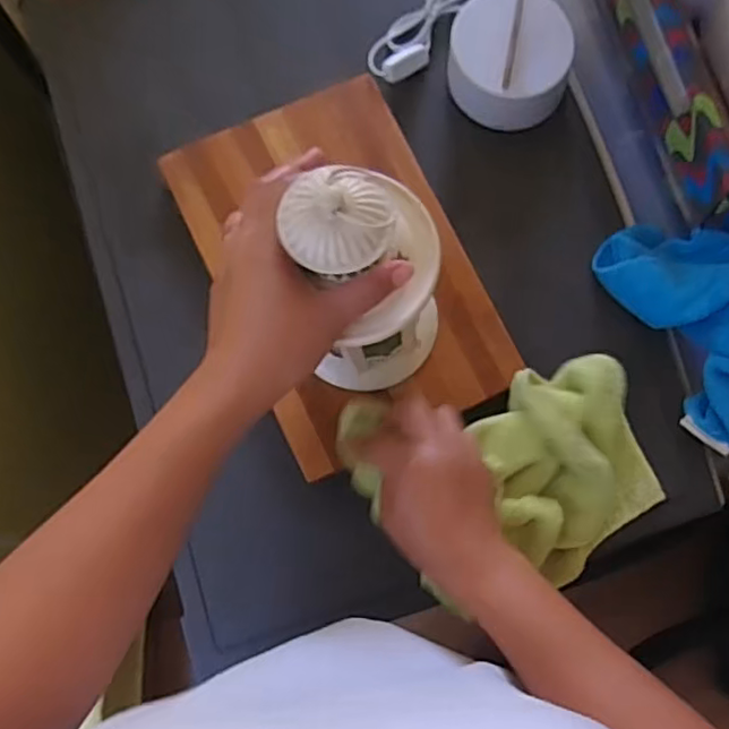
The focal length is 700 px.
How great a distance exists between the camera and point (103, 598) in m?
0.334

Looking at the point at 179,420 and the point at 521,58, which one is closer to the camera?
the point at 179,420

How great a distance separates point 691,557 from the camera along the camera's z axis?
122.9 centimetres

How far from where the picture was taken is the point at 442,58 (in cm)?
58.9

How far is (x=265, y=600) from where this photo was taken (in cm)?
49.8

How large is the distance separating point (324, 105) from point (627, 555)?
0.989 metres

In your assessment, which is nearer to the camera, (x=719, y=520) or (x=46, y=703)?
(x=46, y=703)

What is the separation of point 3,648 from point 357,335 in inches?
8.89

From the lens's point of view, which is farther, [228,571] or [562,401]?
[228,571]

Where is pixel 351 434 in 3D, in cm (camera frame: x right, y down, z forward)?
(-0.7, 5.0, 48.6)

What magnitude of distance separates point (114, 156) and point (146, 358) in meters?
0.160

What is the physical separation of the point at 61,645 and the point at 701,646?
1.285 m

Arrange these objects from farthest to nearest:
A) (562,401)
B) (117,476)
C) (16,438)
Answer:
(16,438) > (562,401) > (117,476)

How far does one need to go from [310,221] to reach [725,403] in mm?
314

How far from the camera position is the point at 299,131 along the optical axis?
0.567 metres

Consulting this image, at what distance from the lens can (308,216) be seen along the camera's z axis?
37.3 centimetres

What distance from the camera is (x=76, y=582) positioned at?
0.331 m

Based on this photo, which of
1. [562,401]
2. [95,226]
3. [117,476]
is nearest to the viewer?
[117,476]

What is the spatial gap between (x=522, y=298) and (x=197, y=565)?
1.015 ft

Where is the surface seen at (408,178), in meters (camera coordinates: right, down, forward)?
(0.037, -0.140, 0.552)

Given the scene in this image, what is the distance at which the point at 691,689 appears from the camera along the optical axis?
4.014 feet

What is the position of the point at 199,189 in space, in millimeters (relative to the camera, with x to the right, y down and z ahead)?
(-119, -128, 564)

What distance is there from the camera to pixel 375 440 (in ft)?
1.514
